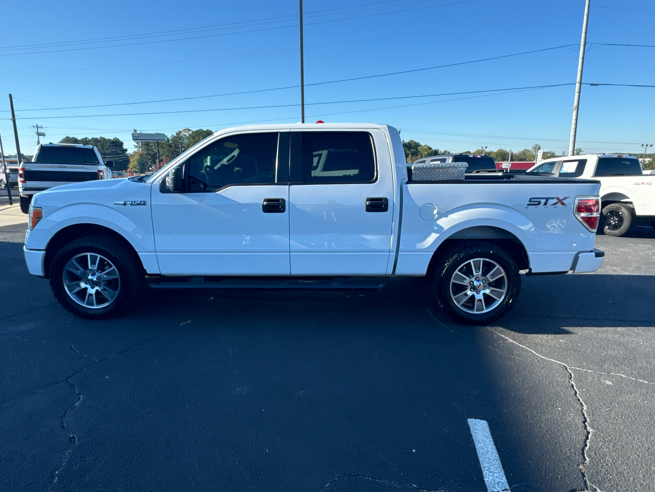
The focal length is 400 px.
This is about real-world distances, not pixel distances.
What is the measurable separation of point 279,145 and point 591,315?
13.2 ft

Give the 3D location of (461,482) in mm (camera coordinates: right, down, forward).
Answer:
(727, 1276, 2172)

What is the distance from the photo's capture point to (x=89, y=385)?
122 inches

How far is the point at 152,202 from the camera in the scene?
4.06 metres

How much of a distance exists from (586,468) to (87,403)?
10.6 ft

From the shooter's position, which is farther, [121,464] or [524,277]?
[524,277]

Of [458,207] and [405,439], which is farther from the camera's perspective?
[458,207]

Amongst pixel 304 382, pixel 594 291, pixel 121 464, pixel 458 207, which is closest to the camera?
pixel 121 464

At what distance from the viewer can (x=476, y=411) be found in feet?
9.16

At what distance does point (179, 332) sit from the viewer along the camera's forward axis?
407 centimetres

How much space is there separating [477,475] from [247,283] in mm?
2783

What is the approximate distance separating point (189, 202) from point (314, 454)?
268cm

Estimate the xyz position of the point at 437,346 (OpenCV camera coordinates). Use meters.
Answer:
(1.04, 0.94, 3.78)

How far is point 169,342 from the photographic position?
3.84 meters

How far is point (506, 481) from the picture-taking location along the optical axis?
7.10 ft

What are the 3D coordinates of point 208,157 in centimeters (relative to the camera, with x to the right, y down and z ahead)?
(-121, -90, 409)

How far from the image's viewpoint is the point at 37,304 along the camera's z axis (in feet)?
15.9

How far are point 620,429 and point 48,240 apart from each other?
524 cm

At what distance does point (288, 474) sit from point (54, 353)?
265cm

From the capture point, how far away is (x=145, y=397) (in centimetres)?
293

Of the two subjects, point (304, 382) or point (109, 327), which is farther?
point (109, 327)

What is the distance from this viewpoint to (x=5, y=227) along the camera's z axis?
11016mm

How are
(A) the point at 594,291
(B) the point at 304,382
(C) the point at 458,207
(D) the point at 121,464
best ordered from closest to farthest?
(D) the point at 121,464, (B) the point at 304,382, (C) the point at 458,207, (A) the point at 594,291
